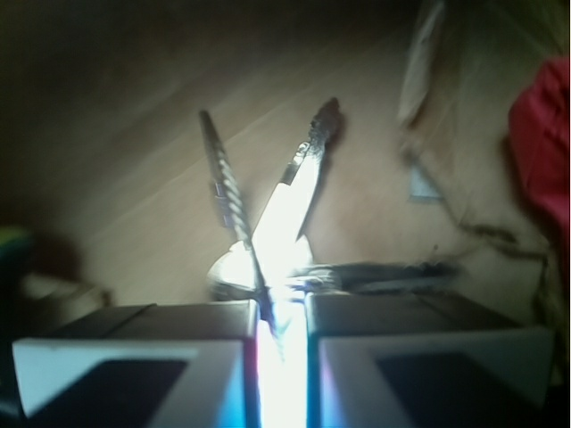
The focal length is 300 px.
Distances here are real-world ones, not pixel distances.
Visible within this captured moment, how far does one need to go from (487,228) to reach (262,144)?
0.06 metres

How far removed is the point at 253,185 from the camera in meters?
0.08

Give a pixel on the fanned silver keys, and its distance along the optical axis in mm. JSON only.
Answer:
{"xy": [287, 210], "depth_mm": 79}

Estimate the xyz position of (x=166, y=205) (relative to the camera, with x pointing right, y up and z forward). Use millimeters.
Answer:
(-31, 4, 87)

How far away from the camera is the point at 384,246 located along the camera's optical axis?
73 mm

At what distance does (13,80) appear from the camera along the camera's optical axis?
0.07m

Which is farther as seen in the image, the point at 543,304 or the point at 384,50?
the point at 384,50

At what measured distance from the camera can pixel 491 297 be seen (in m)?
0.07

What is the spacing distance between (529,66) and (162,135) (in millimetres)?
106

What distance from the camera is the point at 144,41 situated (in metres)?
0.08

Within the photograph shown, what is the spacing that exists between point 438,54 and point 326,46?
0.03m

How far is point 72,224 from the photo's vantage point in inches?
3.53

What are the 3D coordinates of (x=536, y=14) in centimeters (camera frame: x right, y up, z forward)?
(7.2, 5.6, 6.7)

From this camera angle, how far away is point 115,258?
0.09m

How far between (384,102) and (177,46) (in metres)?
0.06

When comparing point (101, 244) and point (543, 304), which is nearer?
point (543, 304)

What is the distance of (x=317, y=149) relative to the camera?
81mm
